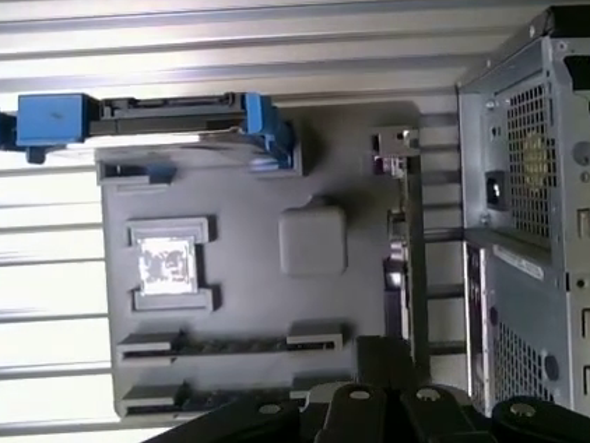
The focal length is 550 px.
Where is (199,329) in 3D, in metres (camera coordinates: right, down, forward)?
(-0.063, 0.072, 0.382)

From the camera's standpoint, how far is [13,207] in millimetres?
396

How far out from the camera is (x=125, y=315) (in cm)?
38.0

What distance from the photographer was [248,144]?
246mm

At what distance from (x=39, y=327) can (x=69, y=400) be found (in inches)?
2.14

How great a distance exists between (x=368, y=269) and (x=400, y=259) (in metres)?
0.066

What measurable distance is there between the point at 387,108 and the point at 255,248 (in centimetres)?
13.0

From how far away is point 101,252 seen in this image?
39.2 cm

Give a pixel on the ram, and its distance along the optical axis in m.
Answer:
(401, 248), 0.303 m

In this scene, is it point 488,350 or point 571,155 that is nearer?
point 571,155

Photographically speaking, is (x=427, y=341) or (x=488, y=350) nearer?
(x=488, y=350)

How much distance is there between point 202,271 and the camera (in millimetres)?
380

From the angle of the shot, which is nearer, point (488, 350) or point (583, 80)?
point (583, 80)

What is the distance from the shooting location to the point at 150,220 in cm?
37.3

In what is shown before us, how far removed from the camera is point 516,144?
0.949 feet

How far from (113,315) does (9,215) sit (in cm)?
10.1

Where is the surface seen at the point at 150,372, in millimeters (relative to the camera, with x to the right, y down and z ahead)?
(-96, 101, 386)

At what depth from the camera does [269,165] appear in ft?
1.148
